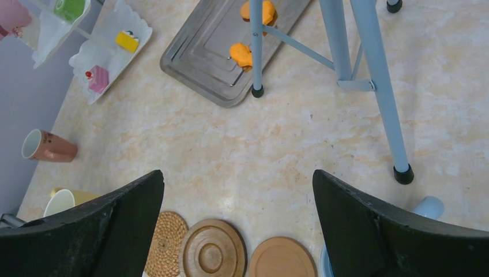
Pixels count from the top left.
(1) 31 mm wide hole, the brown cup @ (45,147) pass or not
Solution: no
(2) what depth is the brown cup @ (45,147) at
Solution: about 541 mm
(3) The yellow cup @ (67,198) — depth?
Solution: about 413 mm
